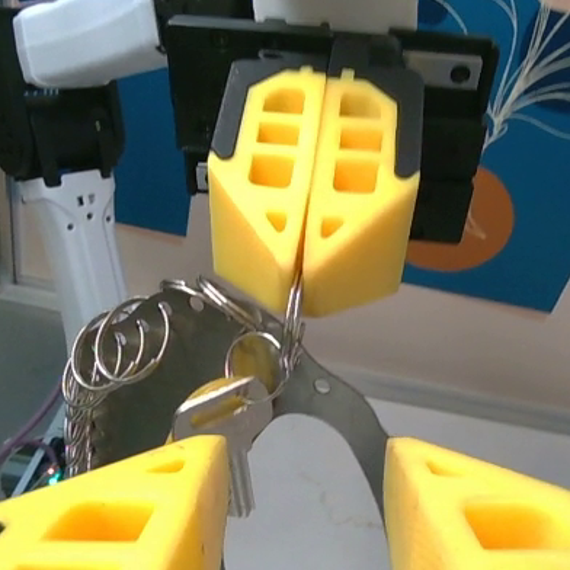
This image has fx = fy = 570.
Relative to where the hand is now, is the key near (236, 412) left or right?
left
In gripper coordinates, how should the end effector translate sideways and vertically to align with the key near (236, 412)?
1.7 cm to the left, then 2.2 cm down
